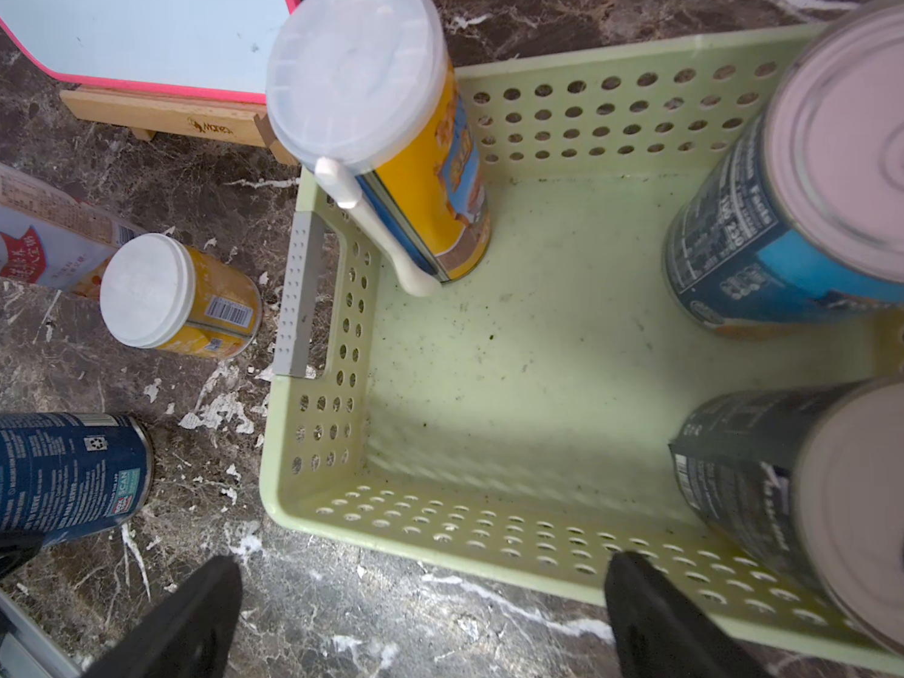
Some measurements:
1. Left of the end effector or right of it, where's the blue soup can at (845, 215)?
Right.
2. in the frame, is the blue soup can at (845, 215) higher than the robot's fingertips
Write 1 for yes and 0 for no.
1.
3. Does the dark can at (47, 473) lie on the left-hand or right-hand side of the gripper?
Left.
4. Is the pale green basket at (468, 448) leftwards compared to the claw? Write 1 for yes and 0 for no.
0
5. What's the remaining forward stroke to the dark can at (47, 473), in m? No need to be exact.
About 0.12 metres.
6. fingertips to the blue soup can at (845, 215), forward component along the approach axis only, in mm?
About 64 millimetres.
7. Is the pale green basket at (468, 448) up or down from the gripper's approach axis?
Down.
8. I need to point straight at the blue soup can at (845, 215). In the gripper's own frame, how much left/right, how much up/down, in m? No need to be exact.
0.13 metres to the right, 0.07 metres up.
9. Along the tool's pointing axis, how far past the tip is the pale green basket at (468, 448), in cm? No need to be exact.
About 14 centimetres.
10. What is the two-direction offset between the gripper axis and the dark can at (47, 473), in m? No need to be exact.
0.22 metres to the left, 0.08 metres down.
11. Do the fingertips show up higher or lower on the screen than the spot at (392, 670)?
Higher.
